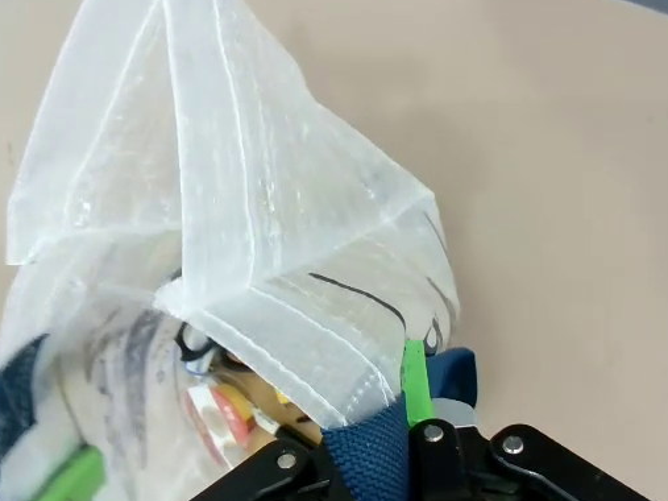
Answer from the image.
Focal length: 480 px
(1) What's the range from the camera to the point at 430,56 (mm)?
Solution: Its depth is about 352 millimetres.
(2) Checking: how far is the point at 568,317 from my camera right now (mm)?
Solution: It's about 354 millimetres away.
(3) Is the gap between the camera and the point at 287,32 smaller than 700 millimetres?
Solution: yes
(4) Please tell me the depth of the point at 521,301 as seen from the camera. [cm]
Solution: About 35.9 centimetres from the camera.
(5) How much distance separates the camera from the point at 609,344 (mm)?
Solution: The camera is 350 millimetres from the point at 609,344.
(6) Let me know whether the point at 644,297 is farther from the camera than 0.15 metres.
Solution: yes
